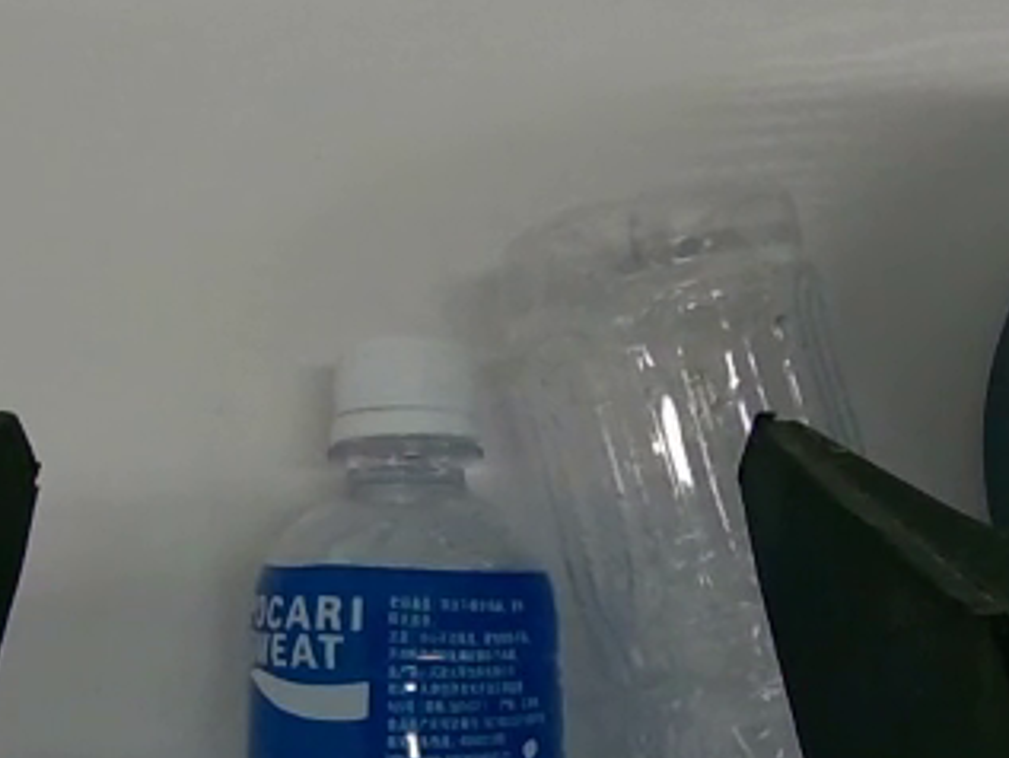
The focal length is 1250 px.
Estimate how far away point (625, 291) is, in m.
0.282
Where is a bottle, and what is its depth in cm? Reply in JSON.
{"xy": [402, 616], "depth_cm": 22.5}
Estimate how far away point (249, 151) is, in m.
0.298
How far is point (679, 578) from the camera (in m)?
0.269
